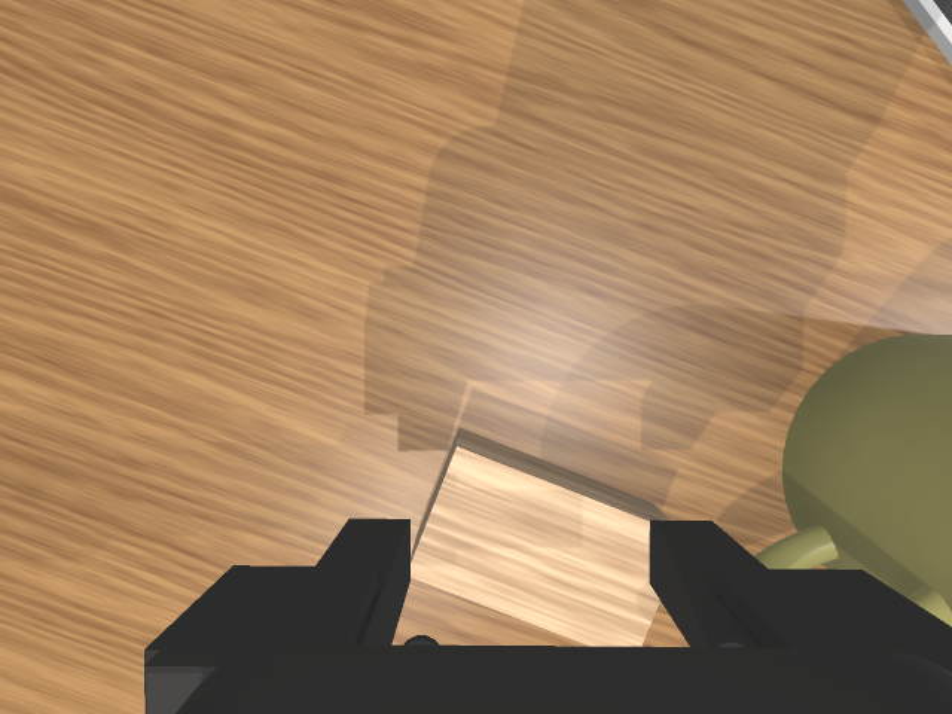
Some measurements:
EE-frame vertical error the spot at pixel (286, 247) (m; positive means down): -0.073
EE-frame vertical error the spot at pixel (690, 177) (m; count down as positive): -0.094
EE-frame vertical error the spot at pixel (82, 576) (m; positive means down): 0.027
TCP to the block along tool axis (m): 0.024
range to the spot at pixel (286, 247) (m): 0.211
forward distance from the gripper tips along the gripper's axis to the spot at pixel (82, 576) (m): 0.056
